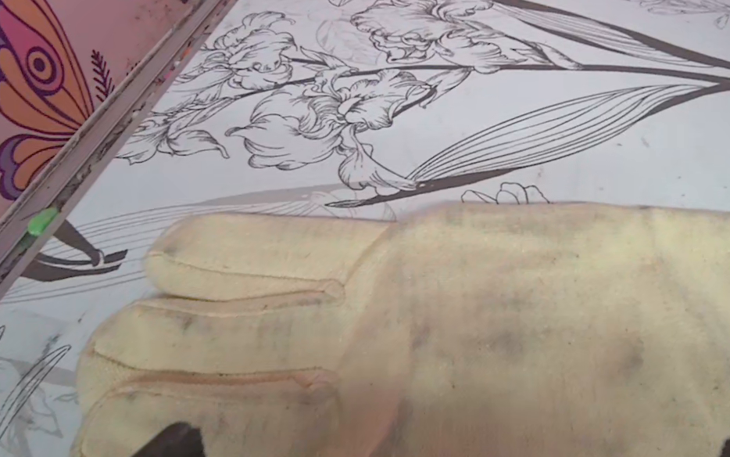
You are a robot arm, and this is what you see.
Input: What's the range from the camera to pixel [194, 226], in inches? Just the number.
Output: 9.4
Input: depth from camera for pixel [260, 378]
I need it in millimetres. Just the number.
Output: 194
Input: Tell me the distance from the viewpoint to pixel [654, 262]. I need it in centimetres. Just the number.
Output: 18.6
